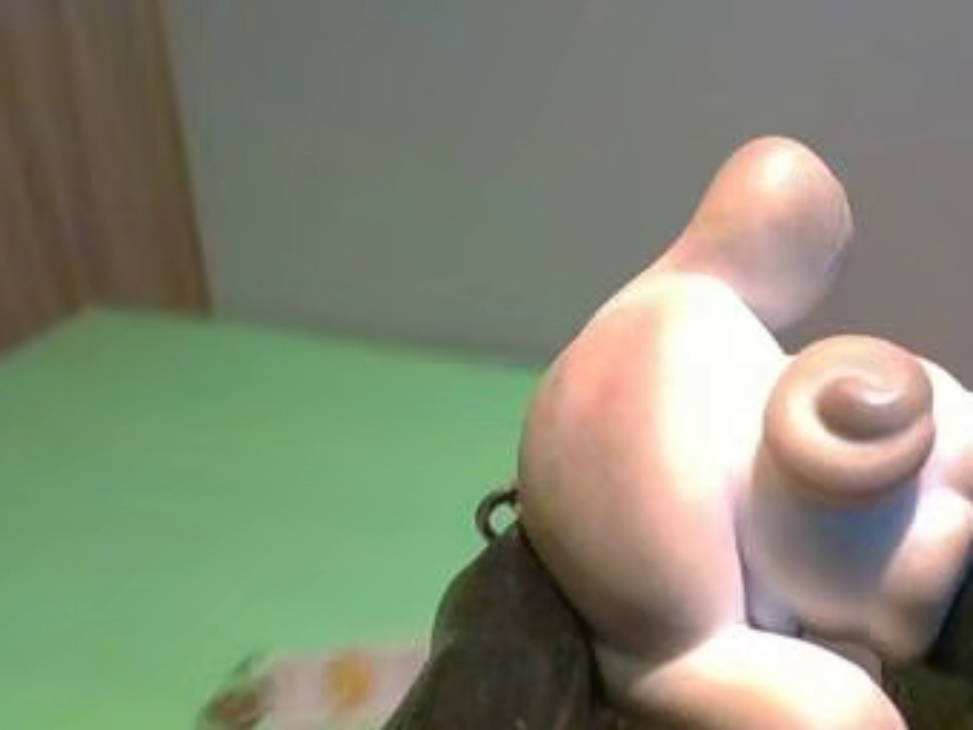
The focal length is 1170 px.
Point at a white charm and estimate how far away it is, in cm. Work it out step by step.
Pixel: (759, 516)
Endpoints: (591, 323), (938, 622)
Size in pixels = √((938 − 591)² + (622 − 323)²) = 458 px
Physical size ≈ 3.3 cm
Depth = focal length × physical size / size in pixels = 1170 × 3.3 / 458 = 8.4 cm
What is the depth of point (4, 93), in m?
0.882
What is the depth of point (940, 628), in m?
0.079
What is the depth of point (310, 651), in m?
0.476
